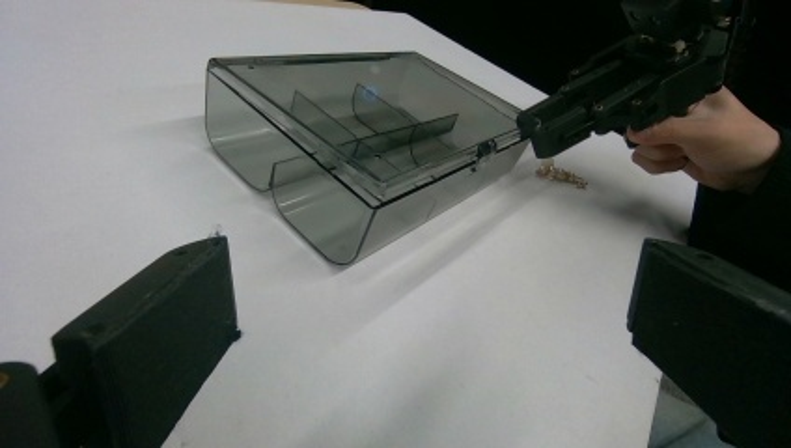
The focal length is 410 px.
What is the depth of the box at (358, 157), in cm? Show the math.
Real span: about 19.6 cm
Edges: (225, 161), (522, 154)
Apparent span = sqrt((522 - 225)^2 + (161 - 154)^2) = 297 px
Distance from the camera = focal length * real span / apparent span = 410 * 19.6 / 297 = 27.1 cm
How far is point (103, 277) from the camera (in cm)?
15.4
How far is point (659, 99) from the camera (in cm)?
25.5
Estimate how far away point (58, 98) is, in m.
0.220
